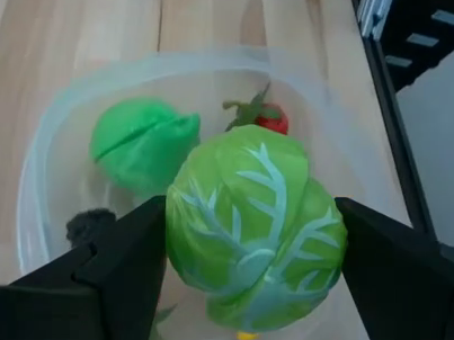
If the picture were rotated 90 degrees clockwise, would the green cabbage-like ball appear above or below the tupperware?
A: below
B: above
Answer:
A
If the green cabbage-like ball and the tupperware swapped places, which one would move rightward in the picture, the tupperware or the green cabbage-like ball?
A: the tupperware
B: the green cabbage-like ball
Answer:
A
